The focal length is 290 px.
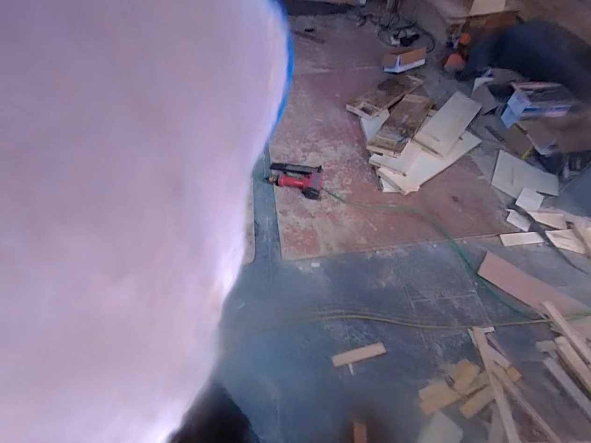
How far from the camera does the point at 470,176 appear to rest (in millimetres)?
1625

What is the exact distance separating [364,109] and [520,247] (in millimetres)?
1218

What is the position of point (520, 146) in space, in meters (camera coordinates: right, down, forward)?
(1.309, -0.437, 1.681)

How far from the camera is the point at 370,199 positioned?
1544 millimetres

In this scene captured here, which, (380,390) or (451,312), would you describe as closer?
(380,390)

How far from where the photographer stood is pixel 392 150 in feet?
5.200

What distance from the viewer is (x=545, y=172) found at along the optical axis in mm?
1565

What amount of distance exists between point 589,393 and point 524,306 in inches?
13.07

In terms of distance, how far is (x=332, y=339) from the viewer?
116.8 cm

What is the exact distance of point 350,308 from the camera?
4.039 ft

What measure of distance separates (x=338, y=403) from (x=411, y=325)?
0.420 metres

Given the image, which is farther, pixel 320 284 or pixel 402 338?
pixel 320 284

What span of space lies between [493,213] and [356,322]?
0.941 metres

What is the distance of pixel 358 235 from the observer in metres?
1.431

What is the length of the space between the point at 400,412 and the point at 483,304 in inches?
23.07

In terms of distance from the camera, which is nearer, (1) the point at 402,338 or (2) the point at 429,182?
(1) the point at 402,338

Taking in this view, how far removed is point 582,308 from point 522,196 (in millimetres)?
615

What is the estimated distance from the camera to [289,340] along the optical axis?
116.1cm

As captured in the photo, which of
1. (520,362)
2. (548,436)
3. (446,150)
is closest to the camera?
(548,436)

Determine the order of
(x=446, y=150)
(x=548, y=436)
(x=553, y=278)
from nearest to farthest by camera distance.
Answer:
(x=548, y=436)
(x=553, y=278)
(x=446, y=150)

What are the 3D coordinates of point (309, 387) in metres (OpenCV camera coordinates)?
(0.054, 0.626, 1.087)

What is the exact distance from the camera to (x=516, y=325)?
1.173 metres

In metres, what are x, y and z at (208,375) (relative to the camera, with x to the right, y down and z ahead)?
(-0.331, 0.590, 1.101)
